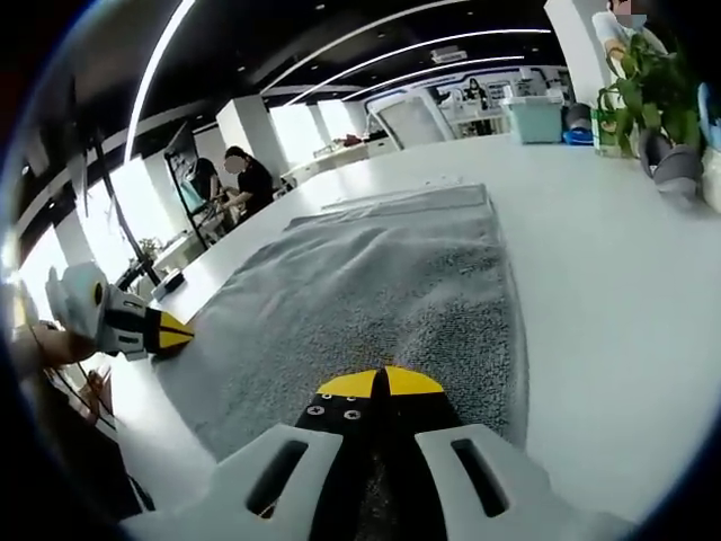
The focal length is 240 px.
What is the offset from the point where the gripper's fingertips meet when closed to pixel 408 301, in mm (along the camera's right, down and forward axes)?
(12, -29, 32)

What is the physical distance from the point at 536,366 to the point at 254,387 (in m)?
0.17

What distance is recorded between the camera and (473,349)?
112mm

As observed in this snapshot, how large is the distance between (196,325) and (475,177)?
1.538ft

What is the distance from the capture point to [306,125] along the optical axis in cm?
507.1

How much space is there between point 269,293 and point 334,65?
545.2 centimetres

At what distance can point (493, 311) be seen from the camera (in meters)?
0.13

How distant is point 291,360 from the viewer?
14.6cm

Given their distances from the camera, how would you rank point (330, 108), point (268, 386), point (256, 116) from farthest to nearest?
point (330, 108) → point (256, 116) → point (268, 386)

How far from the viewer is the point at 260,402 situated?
0.393 ft

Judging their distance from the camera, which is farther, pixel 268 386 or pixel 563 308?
pixel 268 386

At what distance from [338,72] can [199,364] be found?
5.92 metres

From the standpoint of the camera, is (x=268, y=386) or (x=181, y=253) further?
(x=181, y=253)

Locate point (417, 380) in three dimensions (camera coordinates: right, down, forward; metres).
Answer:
(0.019, 0.052, 0.095)

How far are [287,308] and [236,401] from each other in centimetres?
9.6

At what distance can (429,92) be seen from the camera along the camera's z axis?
31.90 inches

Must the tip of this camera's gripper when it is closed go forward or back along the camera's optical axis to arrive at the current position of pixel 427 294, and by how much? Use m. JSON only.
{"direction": "forward", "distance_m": 0.032}

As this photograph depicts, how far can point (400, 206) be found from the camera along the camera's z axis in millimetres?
321

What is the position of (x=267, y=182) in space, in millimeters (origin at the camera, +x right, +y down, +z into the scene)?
(-1069, -814, 2130)

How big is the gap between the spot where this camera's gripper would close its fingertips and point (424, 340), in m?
0.02

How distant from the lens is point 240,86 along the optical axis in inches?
106.99

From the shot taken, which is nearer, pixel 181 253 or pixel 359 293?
pixel 359 293

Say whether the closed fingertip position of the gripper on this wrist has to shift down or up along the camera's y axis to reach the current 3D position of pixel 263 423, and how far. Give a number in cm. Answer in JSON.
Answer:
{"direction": "down", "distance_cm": 3.9}

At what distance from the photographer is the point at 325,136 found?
5.50 m

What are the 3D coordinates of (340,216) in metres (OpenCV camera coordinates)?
(-0.053, -0.073, 0.372)

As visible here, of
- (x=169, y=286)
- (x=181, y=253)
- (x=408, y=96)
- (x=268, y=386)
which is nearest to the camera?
(x=268, y=386)
